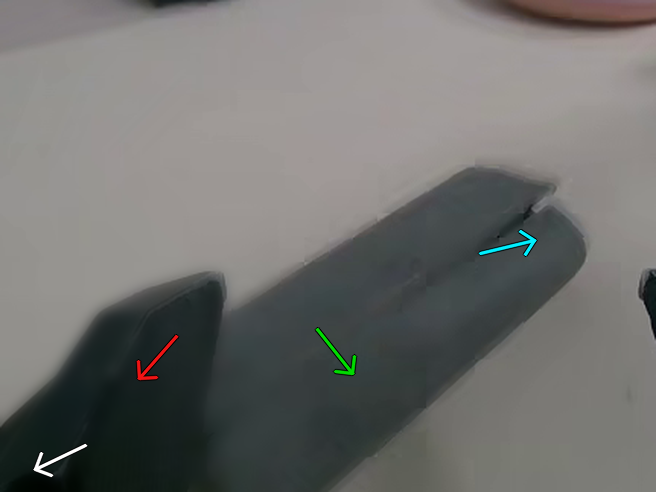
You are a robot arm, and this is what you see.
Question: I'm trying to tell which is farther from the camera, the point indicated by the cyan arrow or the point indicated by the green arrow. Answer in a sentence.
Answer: Measured from the camera, the farther of the point indicated by the cyan arrow and the point indicated by the green arrow is the point indicated by the cyan arrow.

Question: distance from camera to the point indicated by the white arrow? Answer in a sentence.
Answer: Along the camera's viewing axis, the point indicated by the white arrow is 58 mm out.

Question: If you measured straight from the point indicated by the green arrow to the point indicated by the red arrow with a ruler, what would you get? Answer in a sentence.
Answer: The segment joining the point indicated by the green arrow and the point indicated by the red arrow has a length of 89 mm.

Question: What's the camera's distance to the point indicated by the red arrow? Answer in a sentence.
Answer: From the viewpoint of this photo, the point indicated by the red arrow is 71 mm away.

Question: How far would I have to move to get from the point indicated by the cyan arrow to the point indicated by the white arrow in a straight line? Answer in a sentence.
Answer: The actual distance between the point indicated by the cyan arrow and the point indicated by the white arrow is close to 179 mm.

